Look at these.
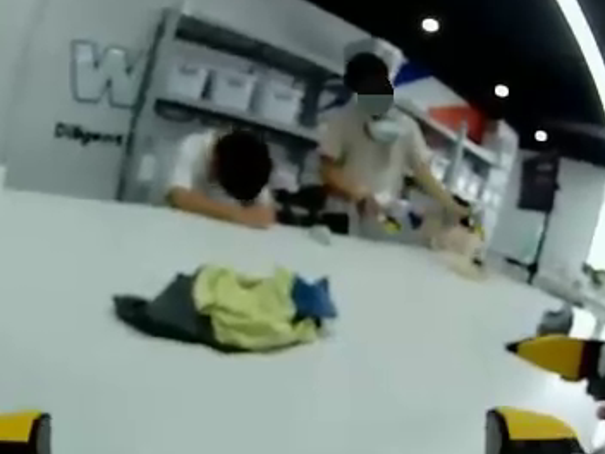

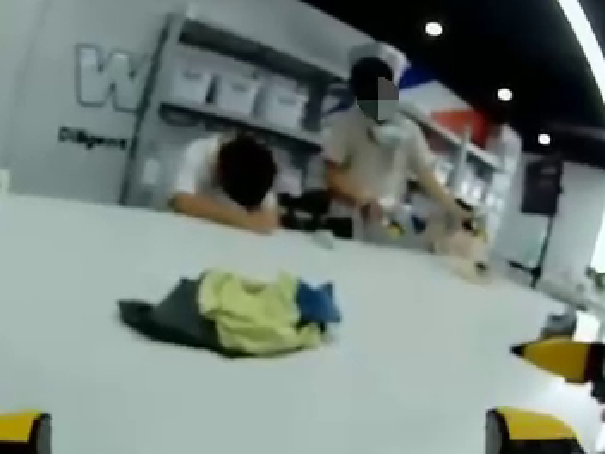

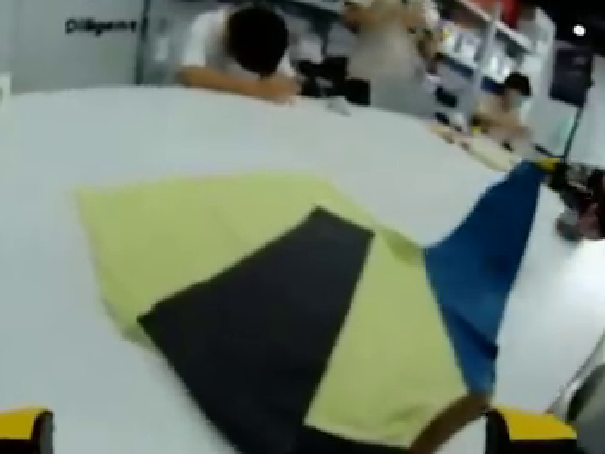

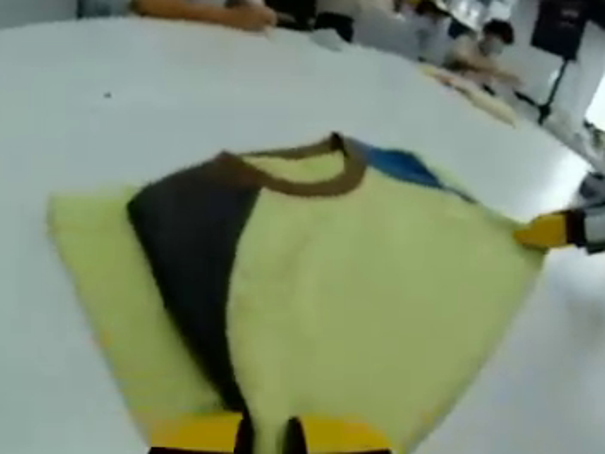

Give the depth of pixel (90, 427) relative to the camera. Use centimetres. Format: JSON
{"value_cm": 11}
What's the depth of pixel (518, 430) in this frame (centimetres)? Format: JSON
{"value_cm": 17}
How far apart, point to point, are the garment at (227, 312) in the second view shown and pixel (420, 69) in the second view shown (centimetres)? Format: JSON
{"value_cm": 428}
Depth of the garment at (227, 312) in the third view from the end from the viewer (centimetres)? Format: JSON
{"value_cm": 45}
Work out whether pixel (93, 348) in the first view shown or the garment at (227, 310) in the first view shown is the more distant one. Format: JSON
{"value": "garment at (227, 310) in the first view shown"}
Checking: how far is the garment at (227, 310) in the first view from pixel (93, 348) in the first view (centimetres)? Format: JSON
{"value_cm": 18}
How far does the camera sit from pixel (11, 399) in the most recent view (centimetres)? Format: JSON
{"value_cm": 11}
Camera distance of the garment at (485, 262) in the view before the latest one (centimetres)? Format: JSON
{"value_cm": 47}
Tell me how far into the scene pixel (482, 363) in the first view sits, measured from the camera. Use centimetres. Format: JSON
{"value_cm": 55}
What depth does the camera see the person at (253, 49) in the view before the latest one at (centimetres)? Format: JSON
{"value_cm": 120}
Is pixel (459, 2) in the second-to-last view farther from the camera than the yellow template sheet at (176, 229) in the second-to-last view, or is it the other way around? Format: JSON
{"value": "pixel (459, 2) in the second-to-last view"}
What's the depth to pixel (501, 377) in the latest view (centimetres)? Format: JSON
{"value_cm": 20}
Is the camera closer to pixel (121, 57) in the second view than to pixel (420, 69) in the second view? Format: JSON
{"value": true}
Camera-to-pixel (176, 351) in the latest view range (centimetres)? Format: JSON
{"value_cm": 15}
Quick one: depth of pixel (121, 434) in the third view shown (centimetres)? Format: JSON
{"value_cm": 18}
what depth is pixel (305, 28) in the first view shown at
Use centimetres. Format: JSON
{"value_cm": 317}
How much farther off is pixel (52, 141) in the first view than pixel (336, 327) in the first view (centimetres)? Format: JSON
{"value_cm": 169}
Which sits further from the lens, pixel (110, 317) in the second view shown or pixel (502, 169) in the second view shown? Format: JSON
{"value": "pixel (502, 169) in the second view shown"}
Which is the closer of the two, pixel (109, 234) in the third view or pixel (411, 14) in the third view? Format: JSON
{"value": "pixel (109, 234) in the third view"}
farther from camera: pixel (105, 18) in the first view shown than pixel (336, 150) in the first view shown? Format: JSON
{"value": true}
